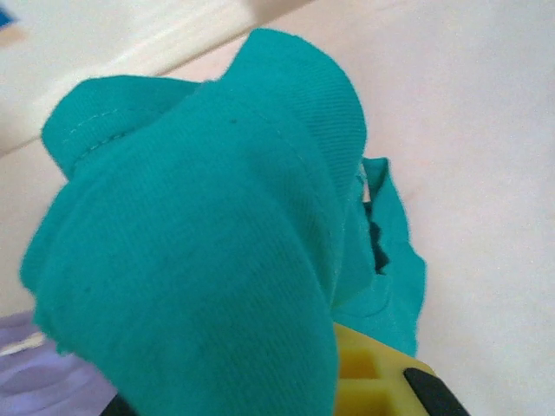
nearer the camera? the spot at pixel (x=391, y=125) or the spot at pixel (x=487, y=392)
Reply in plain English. I'd say the spot at pixel (x=487, y=392).
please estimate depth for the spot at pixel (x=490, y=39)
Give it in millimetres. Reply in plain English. Close to 358 mm.
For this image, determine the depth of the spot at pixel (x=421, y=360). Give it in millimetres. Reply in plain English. I'd say 275 mm.
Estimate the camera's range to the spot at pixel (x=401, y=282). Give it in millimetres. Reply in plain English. Roughly 211 mm.
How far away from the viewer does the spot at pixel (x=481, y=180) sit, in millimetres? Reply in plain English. The spot at pixel (x=481, y=180) sits about 312 mm away.
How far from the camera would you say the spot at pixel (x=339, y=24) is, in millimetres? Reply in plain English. About 403 mm from the camera.
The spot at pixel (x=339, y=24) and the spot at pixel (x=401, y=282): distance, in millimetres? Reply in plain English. Roughly 327 mm in a straight line.
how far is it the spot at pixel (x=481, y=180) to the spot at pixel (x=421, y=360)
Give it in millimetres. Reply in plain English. Approximately 169 mm.
